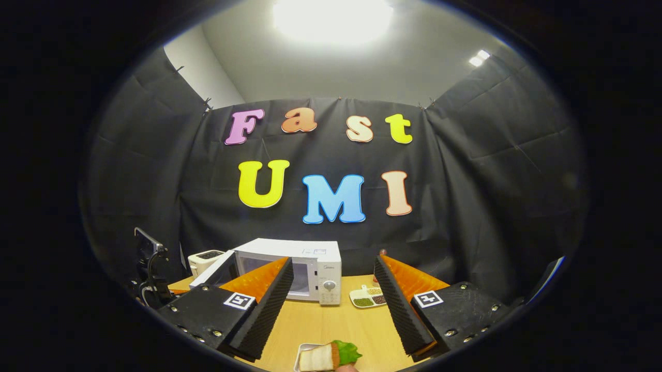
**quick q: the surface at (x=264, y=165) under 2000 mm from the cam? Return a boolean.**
true

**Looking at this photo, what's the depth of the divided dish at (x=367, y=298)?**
about 51.5 cm

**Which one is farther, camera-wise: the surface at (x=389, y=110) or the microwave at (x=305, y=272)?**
the surface at (x=389, y=110)

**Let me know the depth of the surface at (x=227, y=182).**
about 87.1 cm

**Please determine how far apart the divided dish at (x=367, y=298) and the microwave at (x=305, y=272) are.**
about 28.1 cm

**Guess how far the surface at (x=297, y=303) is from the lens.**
about 48.9 cm

